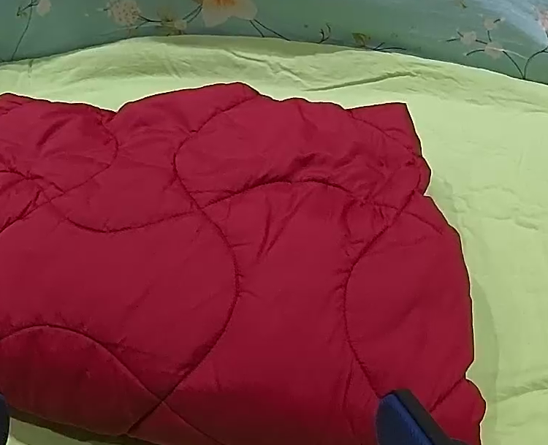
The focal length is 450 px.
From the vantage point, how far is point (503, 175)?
0.452 meters

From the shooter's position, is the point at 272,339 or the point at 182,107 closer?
the point at 272,339

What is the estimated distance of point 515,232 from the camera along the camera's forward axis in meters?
0.391

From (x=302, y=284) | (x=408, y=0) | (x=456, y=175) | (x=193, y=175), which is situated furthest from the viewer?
(x=408, y=0)

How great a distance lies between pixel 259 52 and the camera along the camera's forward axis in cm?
60.5

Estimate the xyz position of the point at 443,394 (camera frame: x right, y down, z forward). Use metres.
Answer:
(0.097, 0.091, 0.226)

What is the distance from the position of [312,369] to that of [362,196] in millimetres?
141

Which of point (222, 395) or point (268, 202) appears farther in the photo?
point (268, 202)

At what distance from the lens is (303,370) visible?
22.8cm

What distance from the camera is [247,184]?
0.314 metres

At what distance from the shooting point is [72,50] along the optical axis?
633 millimetres

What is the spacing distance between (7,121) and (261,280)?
0.317 meters

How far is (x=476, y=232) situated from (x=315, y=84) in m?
0.300

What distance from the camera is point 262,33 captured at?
0.608m

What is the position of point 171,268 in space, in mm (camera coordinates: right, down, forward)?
(-61, 27, 263)

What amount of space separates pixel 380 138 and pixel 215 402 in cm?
25.5

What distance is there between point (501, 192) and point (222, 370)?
1.161ft

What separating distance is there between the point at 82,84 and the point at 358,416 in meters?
0.582

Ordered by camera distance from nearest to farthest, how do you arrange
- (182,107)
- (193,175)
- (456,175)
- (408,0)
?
1. (193,175)
2. (182,107)
3. (456,175)
4. (408,0)

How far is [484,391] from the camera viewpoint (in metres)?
0.275

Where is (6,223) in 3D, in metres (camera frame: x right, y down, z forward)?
(-0.200, -0.002, 0.298)

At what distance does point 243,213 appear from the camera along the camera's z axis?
0.294m

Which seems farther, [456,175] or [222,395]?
[456,175]
